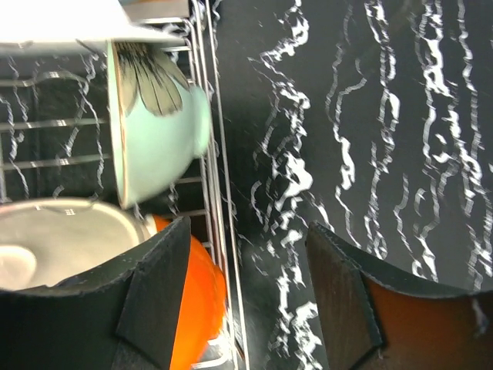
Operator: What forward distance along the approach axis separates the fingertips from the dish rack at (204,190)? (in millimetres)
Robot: The fingertips would come level with the dish rack after a forward move of 110mm.
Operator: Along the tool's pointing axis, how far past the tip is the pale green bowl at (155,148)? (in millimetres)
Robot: Moving straight along its axis, the tool tip reaches the level of the pale green bowl after 51mm.
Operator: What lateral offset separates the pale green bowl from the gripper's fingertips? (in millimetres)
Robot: The left/right displacement of the pale green bowl relative to the tool tip is 53mm to the left.
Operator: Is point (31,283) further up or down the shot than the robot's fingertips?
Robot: Point (31,283) is further down in the shot.
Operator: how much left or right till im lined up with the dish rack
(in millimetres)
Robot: The side-to-side move that centers the gripper on the dish rack is 42mm to the left.
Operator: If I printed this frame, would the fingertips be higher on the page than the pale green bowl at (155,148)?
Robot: No.
